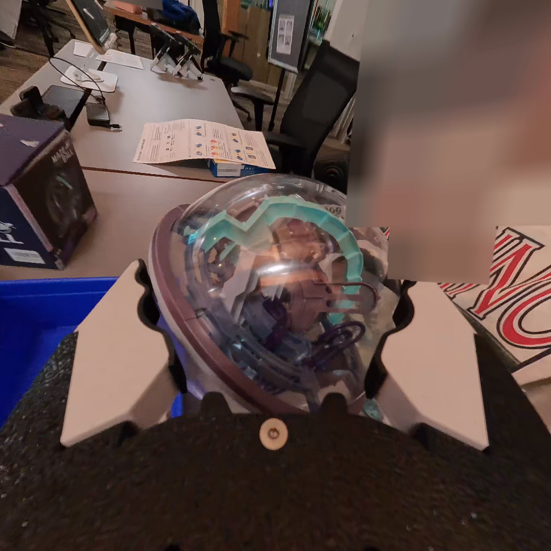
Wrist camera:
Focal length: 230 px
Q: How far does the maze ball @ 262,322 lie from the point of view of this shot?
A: 10.7 centimeters
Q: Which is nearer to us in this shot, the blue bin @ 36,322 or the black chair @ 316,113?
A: The blue bin
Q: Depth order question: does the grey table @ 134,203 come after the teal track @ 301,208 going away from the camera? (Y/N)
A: Y
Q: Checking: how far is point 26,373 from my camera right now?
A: 30.4 centimeters
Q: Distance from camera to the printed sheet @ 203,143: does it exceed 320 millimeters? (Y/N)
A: Y
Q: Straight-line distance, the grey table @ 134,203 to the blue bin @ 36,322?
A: 33.6 centimeters
